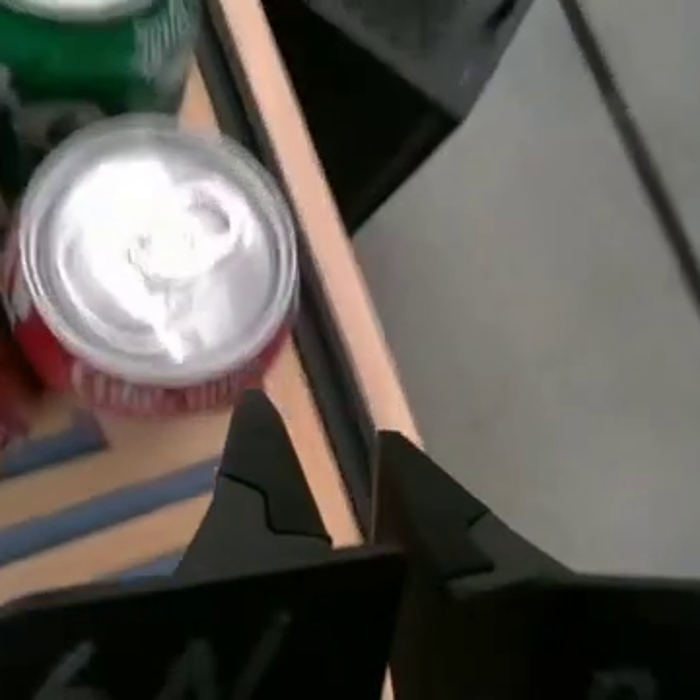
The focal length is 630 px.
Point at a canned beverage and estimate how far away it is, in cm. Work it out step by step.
Pixel: (148, 275)
Edge pixels: (126, 412), (178, 129)
Size in pixels = sqrt((178 - 126)**2 + (412 - 129)**2) = 288 px
Physical size ~ 5.8 cm
Distance from the camera = focal length * physical size / size in pixels = 630 * 5.8 / 288 = 12.7 cm
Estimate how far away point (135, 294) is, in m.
0.117
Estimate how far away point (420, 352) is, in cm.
115.7
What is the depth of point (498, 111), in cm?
135.1
